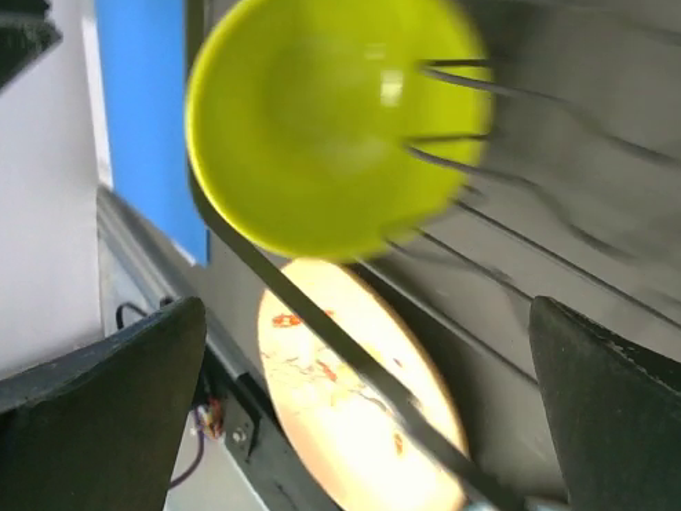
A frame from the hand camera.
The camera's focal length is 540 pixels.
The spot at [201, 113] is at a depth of 19 centimeters.
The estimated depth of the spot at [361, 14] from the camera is 20 centimeters.
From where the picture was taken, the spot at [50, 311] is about 81 centimeters away.
